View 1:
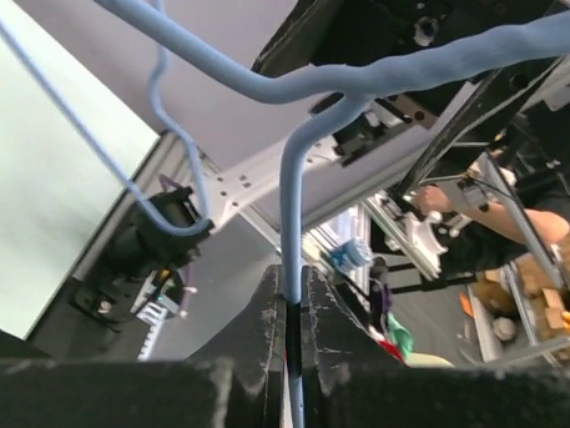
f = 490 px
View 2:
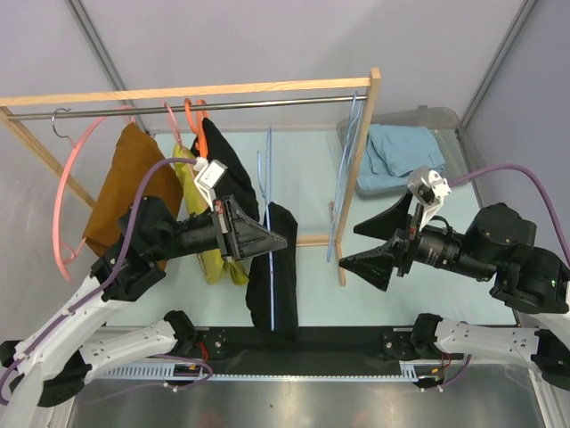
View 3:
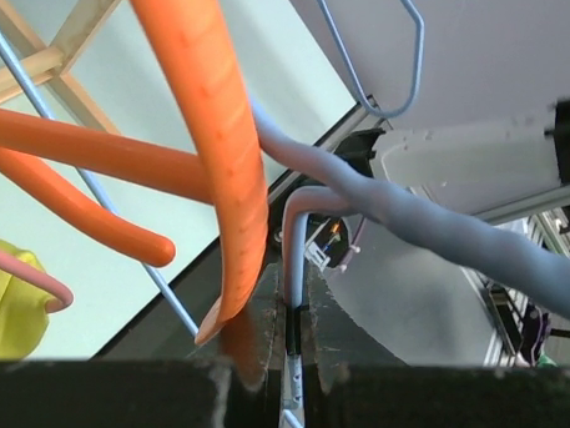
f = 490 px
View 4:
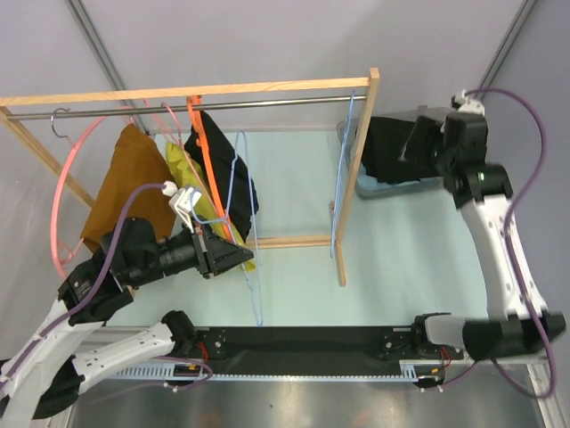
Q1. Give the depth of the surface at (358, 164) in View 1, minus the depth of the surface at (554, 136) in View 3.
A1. 40.7cm

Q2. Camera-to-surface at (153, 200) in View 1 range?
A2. ~57.3cm

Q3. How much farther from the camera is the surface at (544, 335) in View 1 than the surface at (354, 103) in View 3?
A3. 305.2cm

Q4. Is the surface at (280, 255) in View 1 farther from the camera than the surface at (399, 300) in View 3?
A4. yes

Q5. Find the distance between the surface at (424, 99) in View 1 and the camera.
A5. ~28.3cm

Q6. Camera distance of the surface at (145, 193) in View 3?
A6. ~53.4cm

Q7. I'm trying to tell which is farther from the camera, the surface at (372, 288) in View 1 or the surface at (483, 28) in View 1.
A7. the surface at (372, 288) in View 1

